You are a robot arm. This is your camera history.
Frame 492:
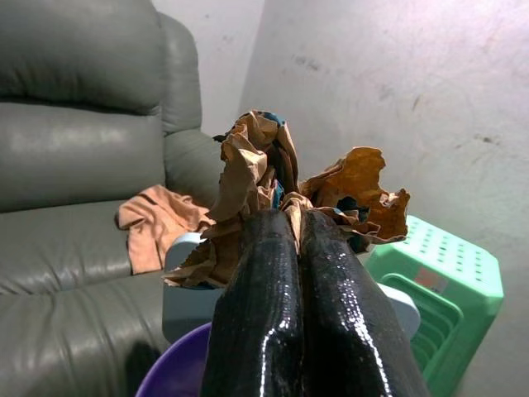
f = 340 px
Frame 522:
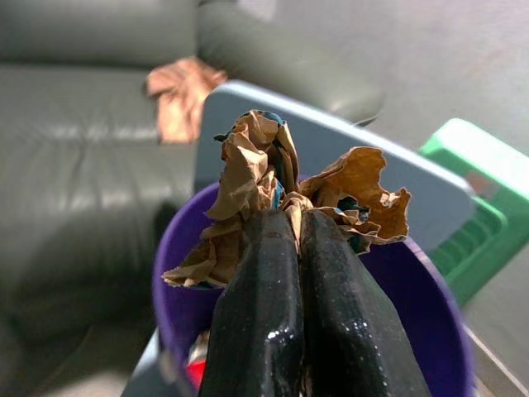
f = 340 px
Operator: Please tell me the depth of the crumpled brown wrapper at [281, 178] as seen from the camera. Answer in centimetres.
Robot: 12.8 cm.
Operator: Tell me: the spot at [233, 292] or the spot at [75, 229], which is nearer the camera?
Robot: The spot at [233, 292].
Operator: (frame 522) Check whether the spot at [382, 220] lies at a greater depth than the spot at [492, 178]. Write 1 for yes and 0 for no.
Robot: 0
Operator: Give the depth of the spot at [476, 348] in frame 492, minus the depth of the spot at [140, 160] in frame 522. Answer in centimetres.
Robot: 13.0 cm.
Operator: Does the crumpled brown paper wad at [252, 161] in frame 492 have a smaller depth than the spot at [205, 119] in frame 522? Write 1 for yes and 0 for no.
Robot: 1
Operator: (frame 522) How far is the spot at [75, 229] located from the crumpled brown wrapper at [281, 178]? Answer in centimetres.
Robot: 40.9 cm.
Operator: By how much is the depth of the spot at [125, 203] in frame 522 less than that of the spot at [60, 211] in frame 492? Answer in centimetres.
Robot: 31.7 cm.
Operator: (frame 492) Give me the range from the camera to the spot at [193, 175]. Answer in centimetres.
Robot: 94.1 cm.
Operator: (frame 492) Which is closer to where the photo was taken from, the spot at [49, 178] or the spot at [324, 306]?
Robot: The spot at [324, 306].
